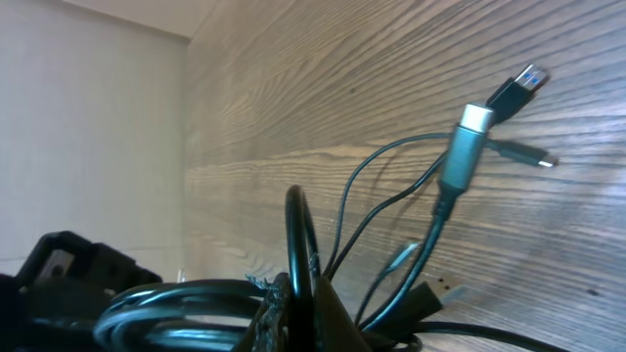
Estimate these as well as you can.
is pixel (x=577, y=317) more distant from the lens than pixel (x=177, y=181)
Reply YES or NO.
NO.
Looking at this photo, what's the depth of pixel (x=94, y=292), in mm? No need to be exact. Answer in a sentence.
The camera sees pixel (x=94, y=292) at a depth of 140 millimetres.
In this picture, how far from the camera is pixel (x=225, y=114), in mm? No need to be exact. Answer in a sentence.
The camera is separated from pixel (x=225, y=114) by 660 millimetres.
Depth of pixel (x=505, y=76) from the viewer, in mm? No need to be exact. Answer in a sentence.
Pixel (x=505, y=76) has a depth from the camera of 213 millimetres.
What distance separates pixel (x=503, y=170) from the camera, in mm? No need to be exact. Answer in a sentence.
In camera coordinates, pixel (x=503, y=170) has a depth of 213 millimetres.
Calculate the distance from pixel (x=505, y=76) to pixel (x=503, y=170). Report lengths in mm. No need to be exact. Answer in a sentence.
Taking depth into account, pixel (x=505, y=76) and pixel (x=503, y=170) are 63 millimetres apart.
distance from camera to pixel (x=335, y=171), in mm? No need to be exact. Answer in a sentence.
Pixel (x=335, y=171) lies at roughly 360 millimetres from the camera.
